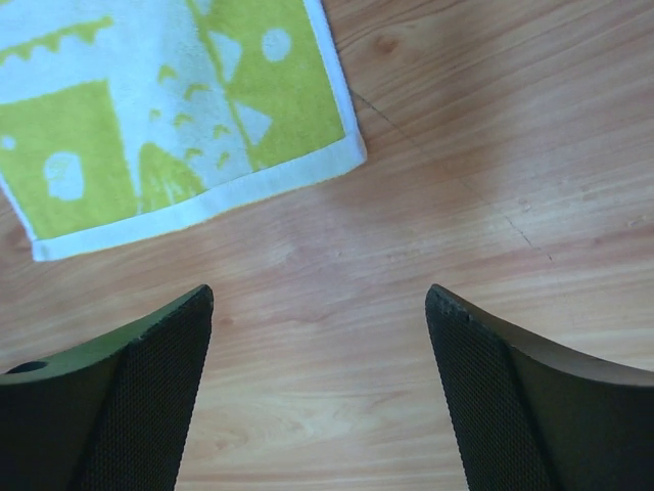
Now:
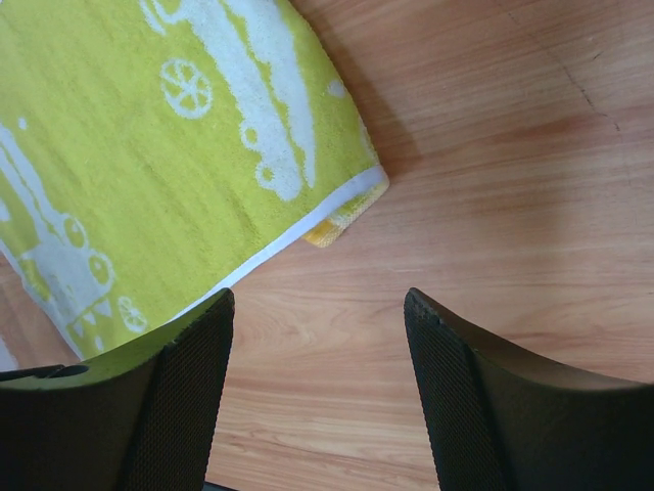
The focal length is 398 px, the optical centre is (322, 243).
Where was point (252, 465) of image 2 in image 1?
out of view
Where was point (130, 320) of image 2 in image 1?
hidden
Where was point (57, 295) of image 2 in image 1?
hidden
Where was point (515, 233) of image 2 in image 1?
hidden
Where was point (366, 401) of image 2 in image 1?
[372, 478]
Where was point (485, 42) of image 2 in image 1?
[444, 198]
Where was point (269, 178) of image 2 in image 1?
moved
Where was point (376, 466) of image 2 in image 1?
out of view
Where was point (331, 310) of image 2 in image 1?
[332, 406]
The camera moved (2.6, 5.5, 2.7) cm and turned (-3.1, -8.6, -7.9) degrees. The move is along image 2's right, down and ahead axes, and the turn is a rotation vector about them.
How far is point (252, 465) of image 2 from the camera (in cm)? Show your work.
In image 1: out of view, so can't triangulate
Depth by eye ≈ 33.6 cm
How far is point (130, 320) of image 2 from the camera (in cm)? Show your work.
In image 1: hidden, so can't triangulate
Depth by eye ≈ 33.8 cm
